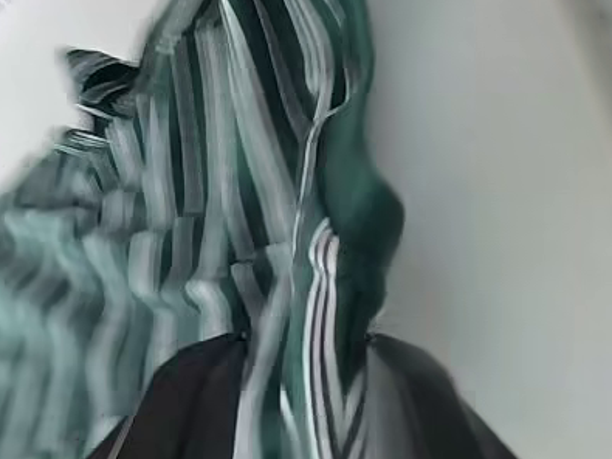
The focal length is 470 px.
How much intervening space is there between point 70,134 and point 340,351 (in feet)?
0.847

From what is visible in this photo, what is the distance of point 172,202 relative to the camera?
0.193m

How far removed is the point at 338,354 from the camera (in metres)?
0.093

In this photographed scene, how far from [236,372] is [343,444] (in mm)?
29

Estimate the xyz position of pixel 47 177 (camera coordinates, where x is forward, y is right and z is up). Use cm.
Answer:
(29.2, -16.0, 3.1)

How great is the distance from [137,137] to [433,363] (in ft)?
0.656

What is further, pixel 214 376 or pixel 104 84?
pixel 104 84

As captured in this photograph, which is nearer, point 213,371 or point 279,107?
point 213,371

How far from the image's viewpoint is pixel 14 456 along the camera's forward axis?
19.0cm

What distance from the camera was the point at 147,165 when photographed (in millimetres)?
218

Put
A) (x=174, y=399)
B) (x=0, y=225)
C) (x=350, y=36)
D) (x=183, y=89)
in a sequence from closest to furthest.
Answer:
(x=174, y=399), (x=350, y=36), (x=183, y=89), (x=0, y=225)

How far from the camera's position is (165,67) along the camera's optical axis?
241 millimetres

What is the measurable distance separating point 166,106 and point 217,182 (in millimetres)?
70

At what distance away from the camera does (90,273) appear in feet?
0.706

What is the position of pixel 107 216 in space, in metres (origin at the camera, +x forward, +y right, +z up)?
(0.227, -0.096, 0.006)

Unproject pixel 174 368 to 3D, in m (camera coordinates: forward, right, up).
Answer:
(0.074, -0.022, -0.023)

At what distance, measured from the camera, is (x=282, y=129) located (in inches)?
6.16

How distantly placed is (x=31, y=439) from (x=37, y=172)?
0.587ft

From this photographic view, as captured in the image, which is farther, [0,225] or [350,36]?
[0,225]

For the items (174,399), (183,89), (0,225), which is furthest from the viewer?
(0,225)

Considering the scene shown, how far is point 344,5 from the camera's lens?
0.167 metres

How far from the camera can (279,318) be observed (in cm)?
11.8

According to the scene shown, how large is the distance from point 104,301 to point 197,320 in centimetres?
6.7
